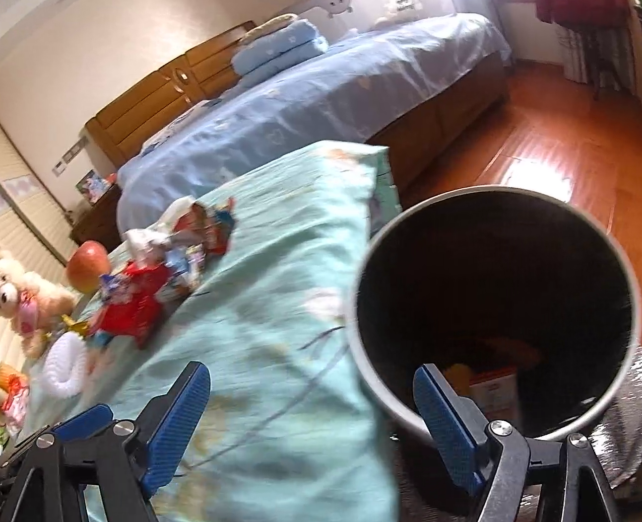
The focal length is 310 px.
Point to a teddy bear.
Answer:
(20, 290)

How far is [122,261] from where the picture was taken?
0.451 meters

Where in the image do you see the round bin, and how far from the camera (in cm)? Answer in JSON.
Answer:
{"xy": [496, 310], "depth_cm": 26.1}

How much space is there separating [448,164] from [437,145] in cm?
9.2

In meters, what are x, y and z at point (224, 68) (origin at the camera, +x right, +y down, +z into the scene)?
(-0.822, -1.725, 2.228)

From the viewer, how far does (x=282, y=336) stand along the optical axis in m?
0.177

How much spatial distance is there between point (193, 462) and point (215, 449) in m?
0.020

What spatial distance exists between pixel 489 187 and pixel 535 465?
0.219m

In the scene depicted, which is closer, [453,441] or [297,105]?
[453,441]

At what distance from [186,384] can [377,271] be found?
16.2cm

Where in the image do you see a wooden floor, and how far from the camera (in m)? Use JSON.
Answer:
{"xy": [551, 151], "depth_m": 0.888}

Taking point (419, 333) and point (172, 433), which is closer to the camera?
point (172, 433)

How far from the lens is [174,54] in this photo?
6.510 feet

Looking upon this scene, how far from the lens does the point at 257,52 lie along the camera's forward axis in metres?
1.422

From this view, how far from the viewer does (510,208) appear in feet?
0.711

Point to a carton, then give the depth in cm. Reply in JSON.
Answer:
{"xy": [496, 385], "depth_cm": 23.9}

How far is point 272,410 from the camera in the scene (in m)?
0.142

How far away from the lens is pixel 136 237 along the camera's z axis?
0.940ft

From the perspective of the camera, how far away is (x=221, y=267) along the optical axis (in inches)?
10.84

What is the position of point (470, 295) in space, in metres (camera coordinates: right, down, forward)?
(0.141, 0.031, 0.263)
